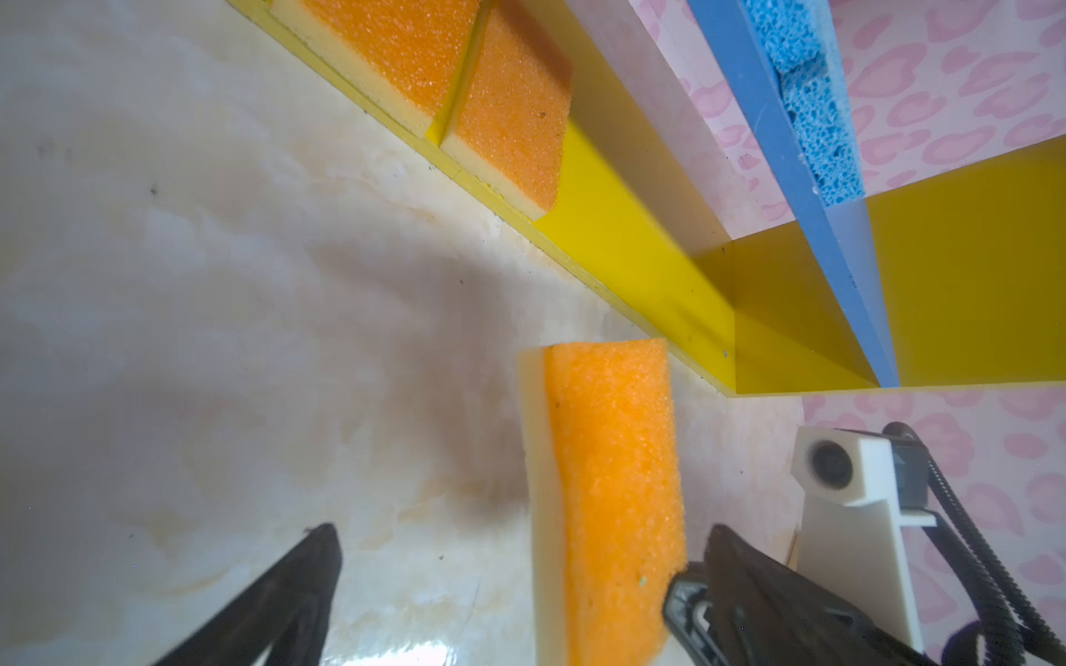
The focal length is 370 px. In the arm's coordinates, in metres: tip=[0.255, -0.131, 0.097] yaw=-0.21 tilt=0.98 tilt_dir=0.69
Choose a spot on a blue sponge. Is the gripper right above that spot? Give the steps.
Blue sponge: at (794, 24)
Going straight down, the gripper lands at: (371, 502)
Gap right in the image ≈ 0.069 m
Gap up in the image ≈ 0.153 m
Image right, in the arm's axes = (cos(yaw), sin(yaw)) = (cos(-0.21), sin(-0.21)) = (0.978, -0.208)
Image up, in the arm's axes = (-sin(yaw), cos(yaw)) = (0.208, 0.978)
Move = gap right * image right + gap up * image up = 0.069 * (0.978, -0.208) + 0.153 * (0.208, 0.978) = (0.099, 0.135) m
Goal = tip + move = (0.255, -0.131) + (0.099, 0.135) = (0.354, 0.004) m
Length of the move = sqrt(0.099^2 + 0.135^2) = 0.167 m
Lined up (within 0.02 m)? 0.167 >= 0.02, so no
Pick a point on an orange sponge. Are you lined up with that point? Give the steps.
Orange sponge: at (505, 135)
Going straight down, the gripper lands at: (371, 502)
Gap right in the image ≈ 0.043 m
Gap up in the image ≈ 0.173 m
Image right, in the arm's axes = (cos(yaw), sin(yaw)) = (cos(-0.21), sin(-0.21)) = (0.978, -0.208)
Image up, in the arm's axes = (-sin(yaw), cos(yaw)) = (0.208, 0.978)
Move = gap right * image right + gap up * image up = 0.043 * (0.978, -0.208) + 0.173 * (0.208, 0.978) = (0.078, 0.160) m
Goal = tip + move = (0.255, -0.131) + (0.078, 0.160) = (0.333, 0.029) m
Length of the move = sqrt(0.078^2 + 0.160^2) = 0.178 m
Lined up (within 0.02 m)? 0.178 >= 0.02, so no
